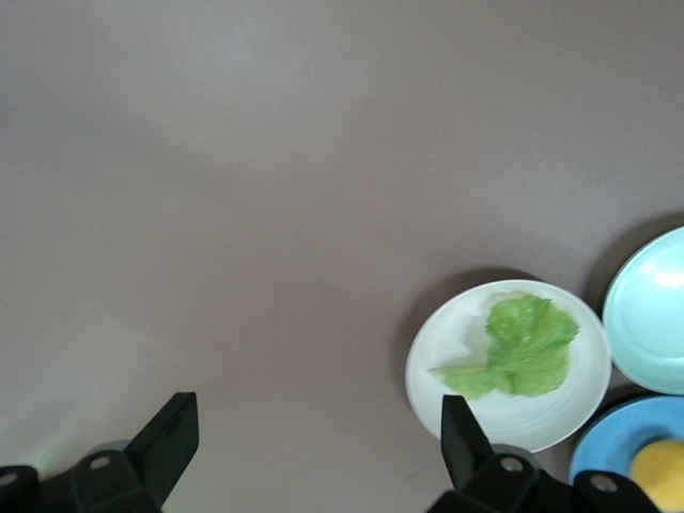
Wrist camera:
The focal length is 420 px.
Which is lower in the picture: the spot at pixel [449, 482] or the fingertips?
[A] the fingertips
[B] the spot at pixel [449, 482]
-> [B] the spot at pixel [449, 482]
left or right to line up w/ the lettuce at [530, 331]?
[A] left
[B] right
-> [B] right
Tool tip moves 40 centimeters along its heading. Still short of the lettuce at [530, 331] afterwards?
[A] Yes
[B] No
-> [B] No
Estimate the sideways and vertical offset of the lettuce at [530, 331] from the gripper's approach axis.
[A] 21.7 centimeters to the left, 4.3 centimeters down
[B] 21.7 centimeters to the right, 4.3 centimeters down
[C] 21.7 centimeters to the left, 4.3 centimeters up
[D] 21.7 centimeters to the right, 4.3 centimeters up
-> [B] 21.7 centimeters to the right, 4.3 centimeters down
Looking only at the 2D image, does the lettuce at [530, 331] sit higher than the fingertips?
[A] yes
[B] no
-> [A] yes
